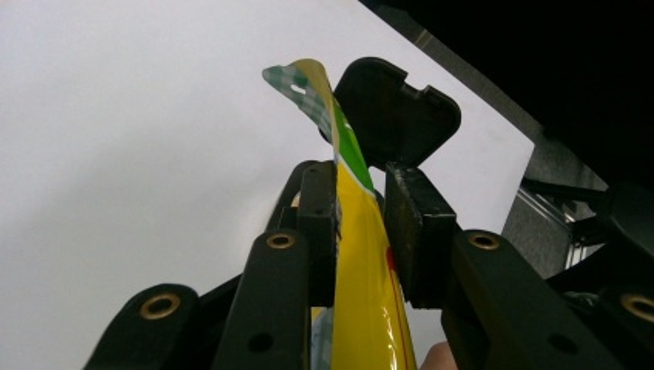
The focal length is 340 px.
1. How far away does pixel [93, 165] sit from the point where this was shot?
10 inches.
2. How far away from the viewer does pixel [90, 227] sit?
10 inches.
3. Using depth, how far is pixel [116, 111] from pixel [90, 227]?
4 inches.
